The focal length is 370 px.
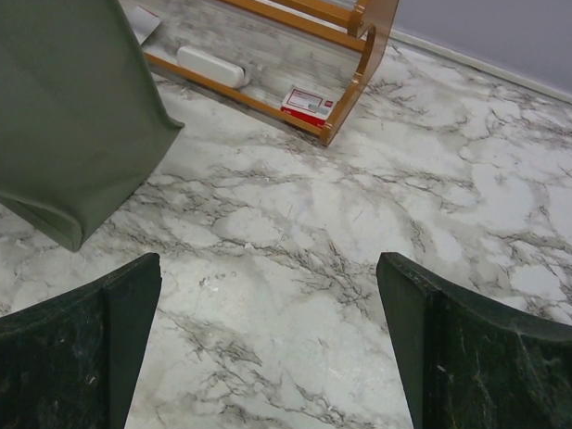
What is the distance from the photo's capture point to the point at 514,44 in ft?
1.70

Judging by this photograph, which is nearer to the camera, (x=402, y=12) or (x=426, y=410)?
(x=426, y=410)

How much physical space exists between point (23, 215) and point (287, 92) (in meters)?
0.38

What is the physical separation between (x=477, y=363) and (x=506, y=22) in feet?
1.91

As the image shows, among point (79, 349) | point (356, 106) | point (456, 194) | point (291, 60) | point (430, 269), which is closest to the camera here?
point (79, 349)

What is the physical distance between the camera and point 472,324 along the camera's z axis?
0.253 feet

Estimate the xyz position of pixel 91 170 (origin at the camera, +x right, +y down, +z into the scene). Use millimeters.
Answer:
(-207, -47, 385)

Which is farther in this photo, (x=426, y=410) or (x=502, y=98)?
(x=502, y=98)

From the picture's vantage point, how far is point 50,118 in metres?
0.31

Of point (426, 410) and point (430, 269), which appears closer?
point (426, 410)

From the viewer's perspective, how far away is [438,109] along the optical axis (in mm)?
510

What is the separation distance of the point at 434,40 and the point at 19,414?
2.132ft

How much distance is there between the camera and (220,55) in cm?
56.0

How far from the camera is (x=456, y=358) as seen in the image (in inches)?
3.30

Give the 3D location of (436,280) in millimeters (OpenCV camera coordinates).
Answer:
(45, 20, 109)

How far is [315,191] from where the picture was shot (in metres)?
0.46

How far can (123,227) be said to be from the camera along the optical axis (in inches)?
17.38

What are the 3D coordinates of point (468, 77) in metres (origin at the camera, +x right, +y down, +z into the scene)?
(0.271, -0.203, 0.535)

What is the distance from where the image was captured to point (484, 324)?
2.93 inches

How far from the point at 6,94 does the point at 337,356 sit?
0.37m

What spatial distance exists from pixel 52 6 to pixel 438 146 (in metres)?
0.44

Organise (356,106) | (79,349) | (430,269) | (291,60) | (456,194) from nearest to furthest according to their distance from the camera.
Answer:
(79,349), (430,269), (456,194), (356,106), (291,60)

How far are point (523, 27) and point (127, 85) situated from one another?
20.37 inches
